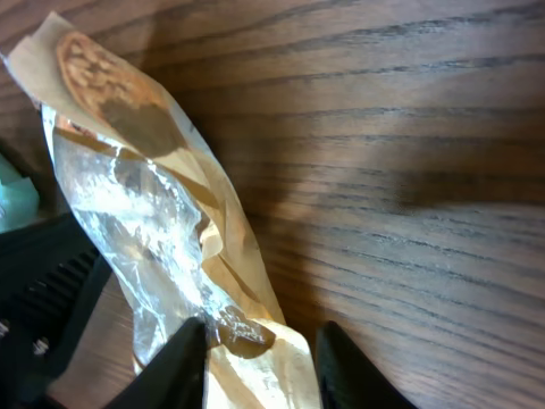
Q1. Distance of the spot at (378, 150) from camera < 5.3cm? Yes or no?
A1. no

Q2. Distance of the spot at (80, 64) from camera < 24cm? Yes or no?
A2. yes

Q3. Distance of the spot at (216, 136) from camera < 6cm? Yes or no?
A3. no

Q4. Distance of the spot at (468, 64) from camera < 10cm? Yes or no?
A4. yes

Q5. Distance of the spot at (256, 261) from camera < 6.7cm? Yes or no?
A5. no

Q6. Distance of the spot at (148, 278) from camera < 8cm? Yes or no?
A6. no

